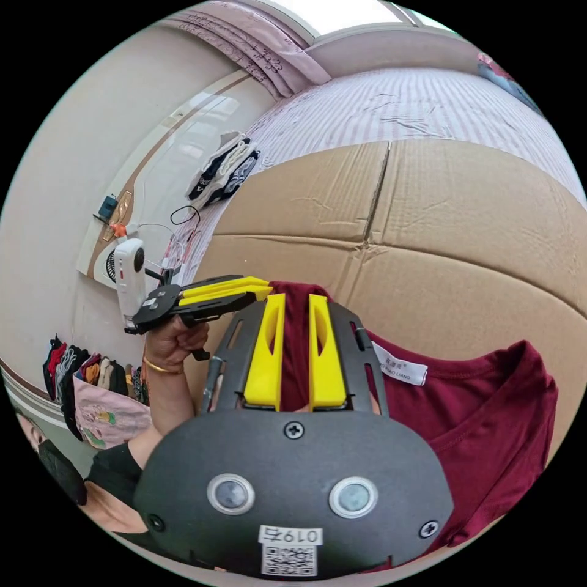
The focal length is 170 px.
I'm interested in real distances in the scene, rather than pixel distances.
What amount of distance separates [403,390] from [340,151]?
62.4 cm

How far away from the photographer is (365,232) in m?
0.30

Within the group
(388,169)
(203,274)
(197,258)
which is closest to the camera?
(388,169)

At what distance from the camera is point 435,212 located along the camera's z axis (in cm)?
22.3

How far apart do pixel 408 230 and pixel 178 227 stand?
1.54 metres

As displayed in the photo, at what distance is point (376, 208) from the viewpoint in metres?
0.30

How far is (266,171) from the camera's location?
65.3 cm

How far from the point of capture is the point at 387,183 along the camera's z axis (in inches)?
11.67

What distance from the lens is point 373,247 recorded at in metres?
0.28

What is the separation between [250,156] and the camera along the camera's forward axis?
82.7 centimetres

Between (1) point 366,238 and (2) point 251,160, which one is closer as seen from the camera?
(1) point 366,238

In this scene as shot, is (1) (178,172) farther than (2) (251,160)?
Yes

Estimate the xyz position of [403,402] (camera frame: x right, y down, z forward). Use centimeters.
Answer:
(15.0, 14.2, 18.0)

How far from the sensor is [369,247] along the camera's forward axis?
289mm

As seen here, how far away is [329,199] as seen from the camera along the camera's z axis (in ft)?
1.25

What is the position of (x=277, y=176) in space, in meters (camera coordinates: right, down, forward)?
(-0.060, -0.474, 0.576)

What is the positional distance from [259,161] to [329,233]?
2.866ft

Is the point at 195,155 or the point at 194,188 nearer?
the point at 194,188

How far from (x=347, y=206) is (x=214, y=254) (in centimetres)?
55.7

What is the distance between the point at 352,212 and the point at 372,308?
0.21 m

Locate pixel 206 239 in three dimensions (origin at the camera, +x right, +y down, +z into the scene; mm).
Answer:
(-456, -310, 821)

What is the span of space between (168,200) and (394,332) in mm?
1735

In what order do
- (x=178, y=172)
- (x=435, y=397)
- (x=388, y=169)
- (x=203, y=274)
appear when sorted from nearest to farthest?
1. (x=435, y=397)
2. (x=388, y=169)
3. (x=203, y=274)
4. (x=178, y=172)
